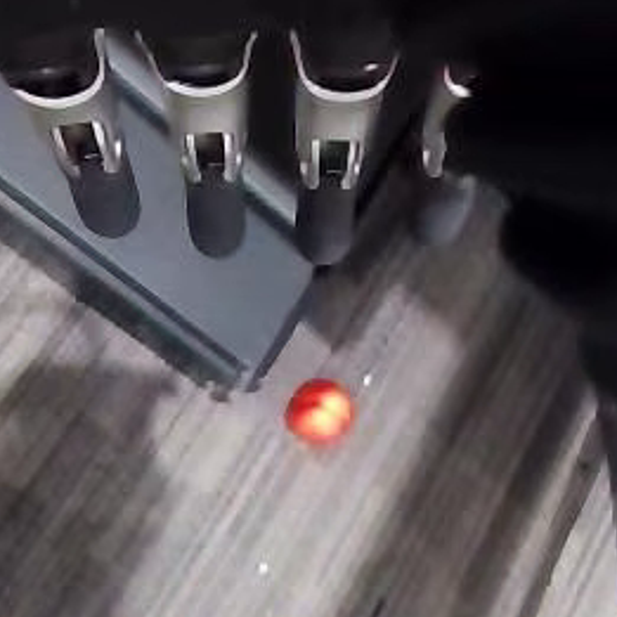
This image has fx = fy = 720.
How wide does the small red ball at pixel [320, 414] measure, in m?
0.065
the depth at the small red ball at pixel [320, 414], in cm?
65.4
